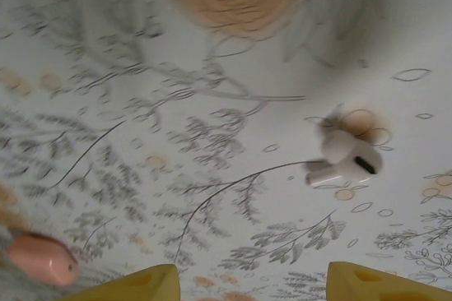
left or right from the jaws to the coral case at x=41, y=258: left
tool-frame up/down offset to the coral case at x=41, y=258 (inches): down: 4.1
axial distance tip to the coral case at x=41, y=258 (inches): 4.7
